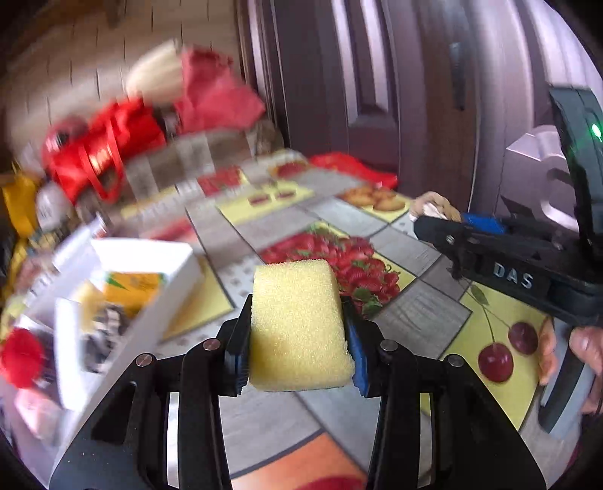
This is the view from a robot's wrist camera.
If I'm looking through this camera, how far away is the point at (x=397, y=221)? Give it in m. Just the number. 0.292
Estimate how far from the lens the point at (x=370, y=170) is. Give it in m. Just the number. 0.718
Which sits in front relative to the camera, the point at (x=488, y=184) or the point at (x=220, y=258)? point at (x=220, y=258)
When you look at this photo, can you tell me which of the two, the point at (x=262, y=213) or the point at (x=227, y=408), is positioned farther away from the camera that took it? point at (x=262, y=213)
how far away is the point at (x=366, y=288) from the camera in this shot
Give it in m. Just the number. 0.210
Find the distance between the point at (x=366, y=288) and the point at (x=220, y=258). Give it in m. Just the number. 0.178
